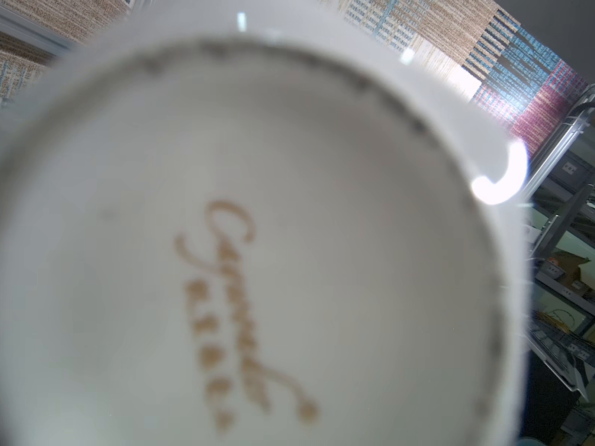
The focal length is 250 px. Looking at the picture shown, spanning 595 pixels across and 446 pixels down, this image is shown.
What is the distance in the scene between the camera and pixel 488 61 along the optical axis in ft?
2.010

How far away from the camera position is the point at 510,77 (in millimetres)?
625

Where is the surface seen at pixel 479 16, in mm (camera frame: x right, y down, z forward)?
(419, -447, 586)

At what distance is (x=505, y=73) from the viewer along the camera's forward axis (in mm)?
622

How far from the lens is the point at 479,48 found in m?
0.605

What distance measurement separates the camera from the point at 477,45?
60.3 cm

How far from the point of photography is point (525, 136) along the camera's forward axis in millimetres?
664

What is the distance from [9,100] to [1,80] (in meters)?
0.035

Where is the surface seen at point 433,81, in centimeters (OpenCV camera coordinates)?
(32.5, -32.1, 61.1)

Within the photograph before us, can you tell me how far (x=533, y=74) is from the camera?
0.624m

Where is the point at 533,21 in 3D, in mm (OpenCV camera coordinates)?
(536, -430, 586)

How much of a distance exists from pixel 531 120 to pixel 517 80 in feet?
0.332

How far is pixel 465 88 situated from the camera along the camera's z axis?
628mm

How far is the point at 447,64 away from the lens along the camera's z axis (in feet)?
2.005
